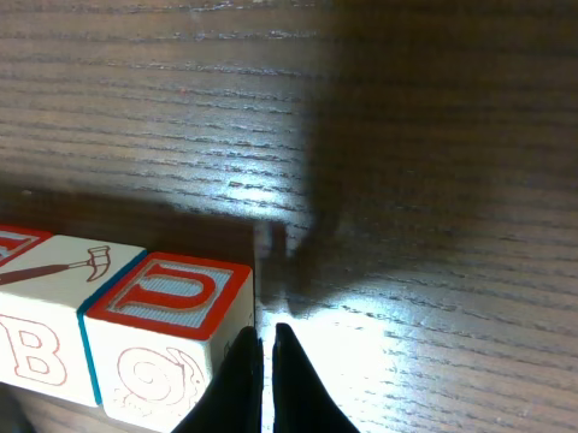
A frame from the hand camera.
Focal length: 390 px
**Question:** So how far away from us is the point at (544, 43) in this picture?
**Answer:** 0.069 metres

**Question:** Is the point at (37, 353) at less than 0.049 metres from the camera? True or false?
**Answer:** false

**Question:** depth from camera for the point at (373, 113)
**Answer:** 0.079 metres

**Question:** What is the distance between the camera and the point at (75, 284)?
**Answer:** 0.088 metres

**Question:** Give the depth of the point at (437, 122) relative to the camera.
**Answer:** 0.078 metres

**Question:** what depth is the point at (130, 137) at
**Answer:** 0.092 metres

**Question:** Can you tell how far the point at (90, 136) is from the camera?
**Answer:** 0.094 metres

